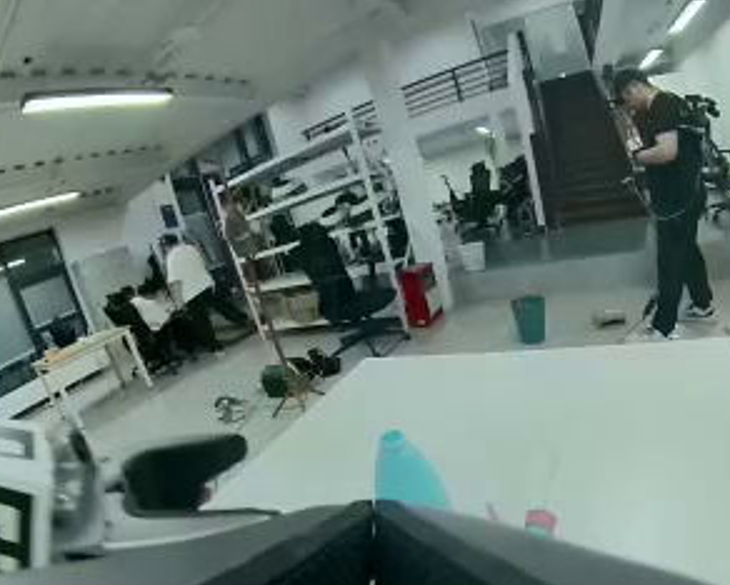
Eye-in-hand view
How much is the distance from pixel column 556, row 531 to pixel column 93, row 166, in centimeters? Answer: 595.9 cm
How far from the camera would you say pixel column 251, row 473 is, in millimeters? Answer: 602 mm
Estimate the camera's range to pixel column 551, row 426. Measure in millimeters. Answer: 522 mm
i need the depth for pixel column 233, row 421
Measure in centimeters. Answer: 272.9 cm
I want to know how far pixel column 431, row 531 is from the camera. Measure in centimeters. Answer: 8.2 cm
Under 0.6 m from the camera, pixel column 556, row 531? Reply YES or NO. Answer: YES
